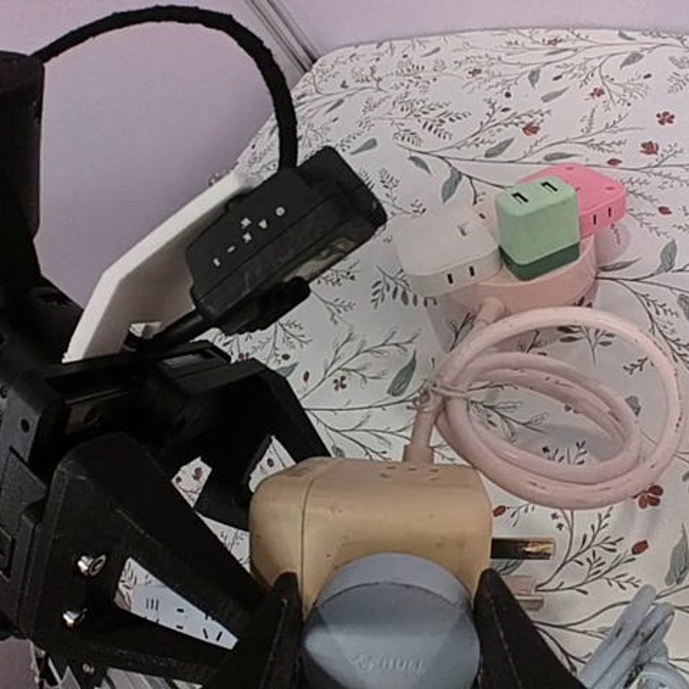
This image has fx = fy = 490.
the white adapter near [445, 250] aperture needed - 5.3 cm
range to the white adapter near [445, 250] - 26.7 cm
